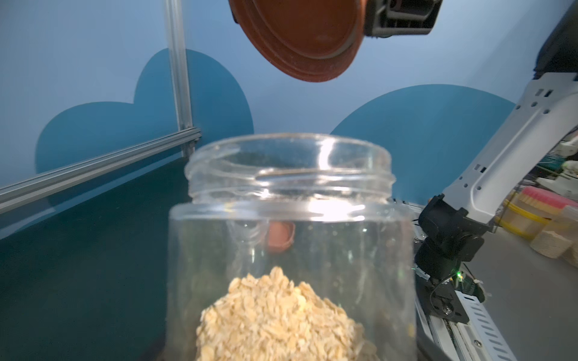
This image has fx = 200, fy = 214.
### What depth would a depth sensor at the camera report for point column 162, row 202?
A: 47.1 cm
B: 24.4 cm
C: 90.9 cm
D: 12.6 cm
A: 47.1 cm

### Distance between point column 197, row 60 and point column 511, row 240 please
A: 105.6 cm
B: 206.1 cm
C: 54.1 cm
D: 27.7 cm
A: 105.6 cm

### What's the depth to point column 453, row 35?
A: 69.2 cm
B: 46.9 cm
B: 46.9 cm

